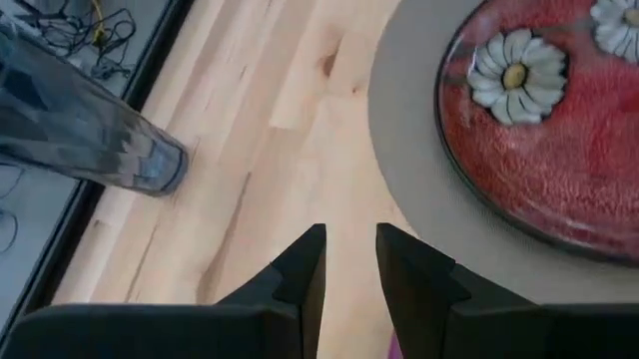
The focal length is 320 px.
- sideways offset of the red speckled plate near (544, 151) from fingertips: right by 13.0 centimeters
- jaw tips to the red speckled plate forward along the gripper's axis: 10.2 centimeters
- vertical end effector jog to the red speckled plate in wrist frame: up by 0.5 centimeters
